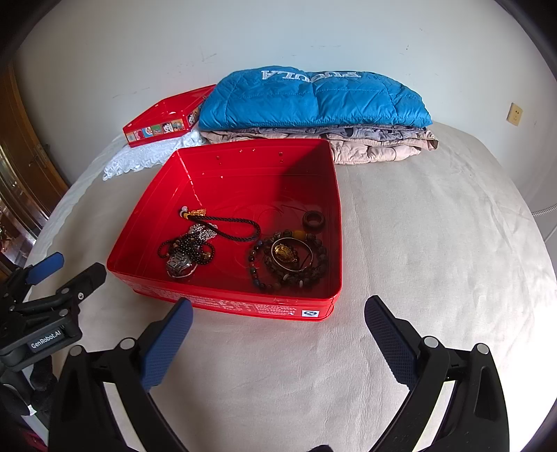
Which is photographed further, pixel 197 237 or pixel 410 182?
pixel 410 182

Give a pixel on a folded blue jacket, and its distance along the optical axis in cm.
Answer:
(313, 97), 32.9 cm

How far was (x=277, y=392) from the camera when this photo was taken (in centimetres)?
16.2

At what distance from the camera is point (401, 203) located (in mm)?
283

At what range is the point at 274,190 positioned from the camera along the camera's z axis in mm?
320

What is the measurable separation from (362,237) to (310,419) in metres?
0.216

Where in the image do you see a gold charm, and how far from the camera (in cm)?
[198,212], 30.1 cm

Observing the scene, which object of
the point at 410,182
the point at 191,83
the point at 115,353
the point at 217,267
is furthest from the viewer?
the point at 191,83

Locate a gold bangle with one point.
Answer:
[289, 259]

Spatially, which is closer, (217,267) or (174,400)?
(174,400)

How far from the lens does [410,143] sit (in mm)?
332

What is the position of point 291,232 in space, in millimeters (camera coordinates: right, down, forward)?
(16, -5, 256)

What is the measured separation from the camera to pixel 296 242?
253 millimetres

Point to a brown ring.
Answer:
(313,219)

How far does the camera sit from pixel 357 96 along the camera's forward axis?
0.304 m

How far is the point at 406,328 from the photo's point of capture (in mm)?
73

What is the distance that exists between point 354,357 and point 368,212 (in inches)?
7.49

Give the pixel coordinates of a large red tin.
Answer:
[327,174]

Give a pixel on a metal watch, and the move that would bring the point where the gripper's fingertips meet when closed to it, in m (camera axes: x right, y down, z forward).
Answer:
(181,259), offset (-0.119, -0.010, 0.113)

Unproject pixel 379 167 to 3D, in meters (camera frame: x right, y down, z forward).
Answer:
(0.180, -0.124, 0.335)

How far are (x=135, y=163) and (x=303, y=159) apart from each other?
404 mm

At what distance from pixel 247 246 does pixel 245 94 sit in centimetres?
30.8

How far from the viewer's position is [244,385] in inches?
6.61
